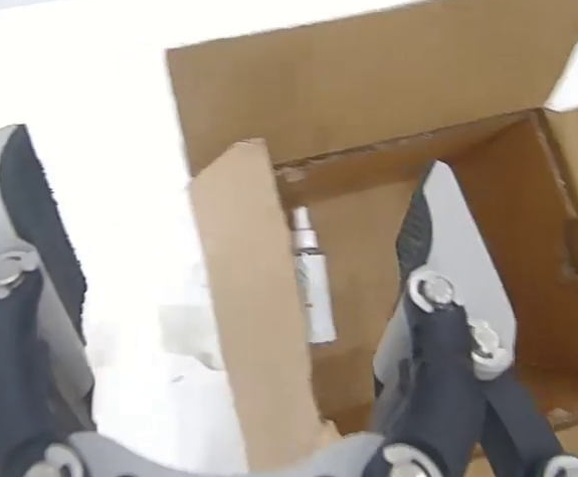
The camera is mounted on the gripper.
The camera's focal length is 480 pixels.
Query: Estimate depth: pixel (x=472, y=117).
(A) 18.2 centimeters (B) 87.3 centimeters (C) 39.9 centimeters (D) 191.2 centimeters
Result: (C)
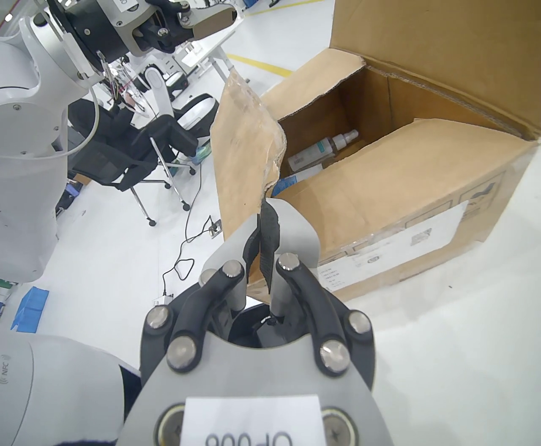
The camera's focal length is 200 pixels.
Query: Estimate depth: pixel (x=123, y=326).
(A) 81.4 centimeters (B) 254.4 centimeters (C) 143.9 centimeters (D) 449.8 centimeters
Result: (C)
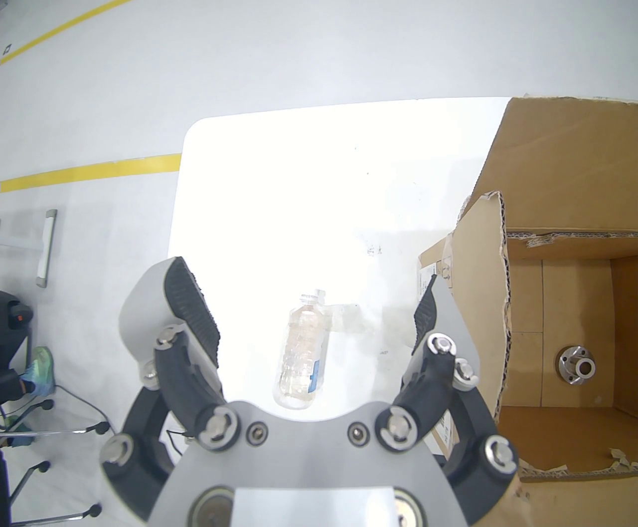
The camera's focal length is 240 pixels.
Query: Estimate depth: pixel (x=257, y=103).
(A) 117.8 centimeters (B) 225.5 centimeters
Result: (A)
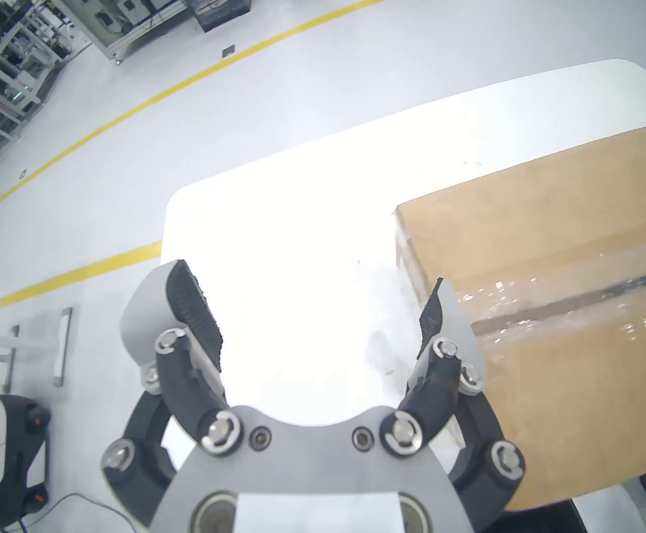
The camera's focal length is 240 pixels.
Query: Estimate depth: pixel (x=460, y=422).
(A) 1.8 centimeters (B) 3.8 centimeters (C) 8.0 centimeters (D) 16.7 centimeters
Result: (C)
